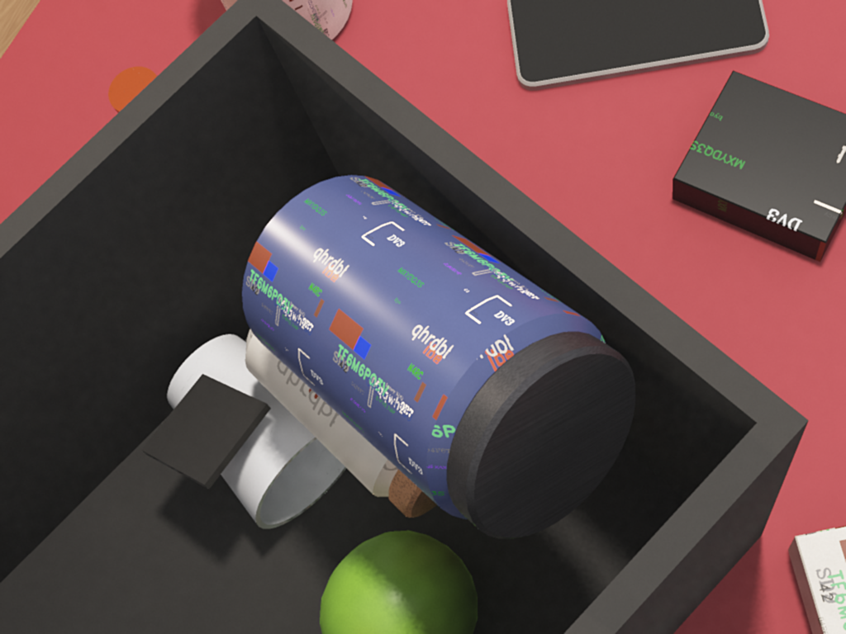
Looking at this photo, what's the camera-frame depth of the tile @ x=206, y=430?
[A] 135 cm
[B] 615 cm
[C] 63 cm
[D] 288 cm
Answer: C
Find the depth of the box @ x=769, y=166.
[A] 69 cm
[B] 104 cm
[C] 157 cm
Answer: A
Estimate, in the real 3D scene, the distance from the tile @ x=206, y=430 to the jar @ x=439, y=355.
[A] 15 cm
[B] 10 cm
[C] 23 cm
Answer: C
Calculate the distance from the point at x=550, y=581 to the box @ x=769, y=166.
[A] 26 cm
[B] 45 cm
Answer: A
